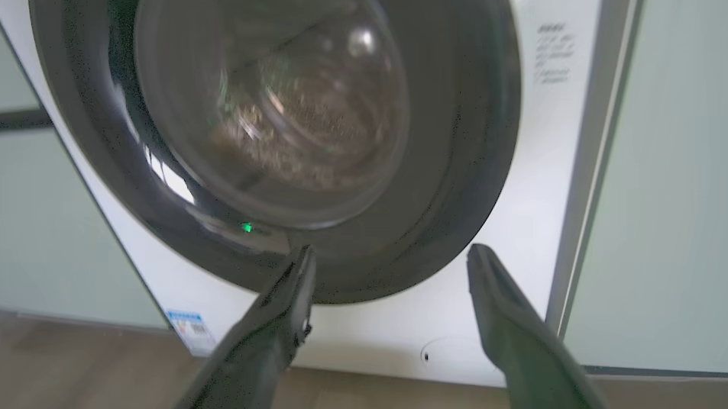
- Can you tell how far pixel (101, 220) is from the camera?
A) 274 millimetres B) 130 millimetres C) 576 millimetres D) 62 millimetres
- C
- Guess how far pixel (162, 357) is from the lens.
A) 752 millimetres B) 391 millimetres
- A
- Give the depth of pixel (558, 148) relative to the camera.
A) 139 millimetres B) 219 millimetres C) 343 millimetres D) 538 millimetres
- C
- Need the farther of pixel (19, 152) and pixel (276, 141) from the camera.
A) pixel (19, 152) B) pixel (276, 141)
- A
